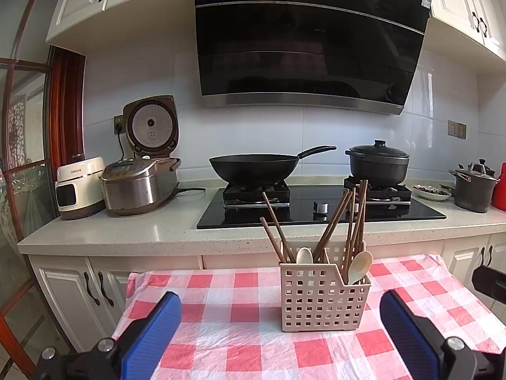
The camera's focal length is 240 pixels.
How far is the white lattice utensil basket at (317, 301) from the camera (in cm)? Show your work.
True size ≈ 14.3 cm
Edges: (280, 287), (371, 284)
Size in pixels = √((371 − 280)² + (287 − 284)²) = 91 px
Depth = focal length × true size ÷ size in pixels = 240 × 14.3 ÷ 91 = 37.7 cm
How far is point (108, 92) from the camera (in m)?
0.844
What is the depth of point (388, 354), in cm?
33.7
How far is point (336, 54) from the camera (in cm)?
74.7
